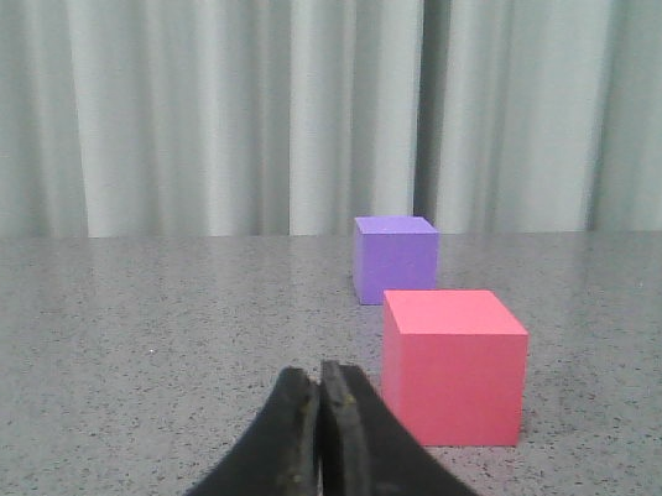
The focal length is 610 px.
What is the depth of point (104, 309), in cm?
48.3
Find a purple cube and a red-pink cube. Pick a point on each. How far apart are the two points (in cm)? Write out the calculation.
Purple cube: at (395, 256), depth ≈ 48.2 cm
Red-pink cube: at (455, 346), depth ≈ 28.6 cm
Offset across the image ≈ 4.7 cm
Depth offset = 48.2 − 28.6 = 19.6 cm
Straight-line distance = √(offset across the image² + depth offset²) = √(4.7² + 19.6²) = 20.2 cm
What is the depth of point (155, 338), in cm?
42.8
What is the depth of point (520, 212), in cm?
75.0
